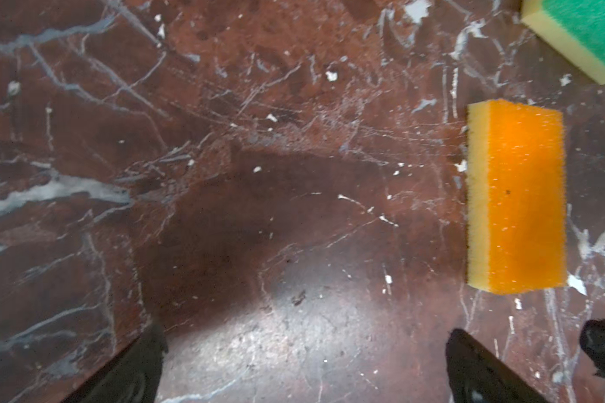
Operator: What's the depth of the green sponge at (581, 6) in this frame? Round it.
Robot: ~22 centimetres
Operator: What is the longest measurement of the orange rectangular sponge at (516, 134)? Round it.
Robot: ~11 centimetres
Operator: how far the green sponge at (581, 6) from the orange rectangular sponge at (516, 134)
Round it.
Robot: ~13 centimetres
